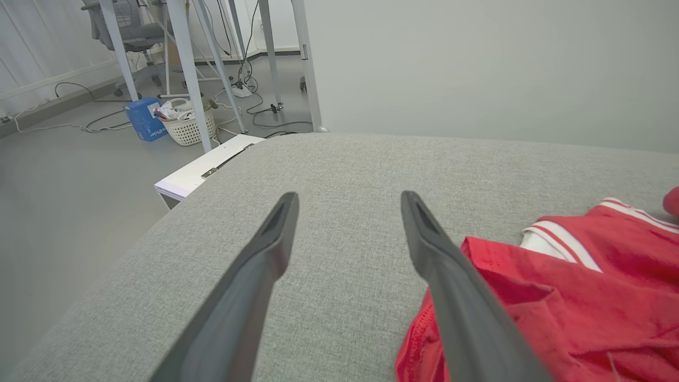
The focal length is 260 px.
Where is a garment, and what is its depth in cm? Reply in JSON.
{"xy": [588, 293], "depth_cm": 14.1}
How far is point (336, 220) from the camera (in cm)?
25.1
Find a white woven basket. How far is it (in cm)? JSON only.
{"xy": [182, 129], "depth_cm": 120.7}
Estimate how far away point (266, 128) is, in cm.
137.1
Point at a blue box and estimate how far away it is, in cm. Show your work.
Pixel: (149, 128)
Edges: (140, 99), (155, 139)
Apparent size = √((155 − 140)² + (139 − 99)²) = 43 px
Real size ≈ 20.4 cm
Depth = focal length × real size / apparent size = 260 × 20.4 / 43 = 123.3 cm
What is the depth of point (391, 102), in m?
0.607
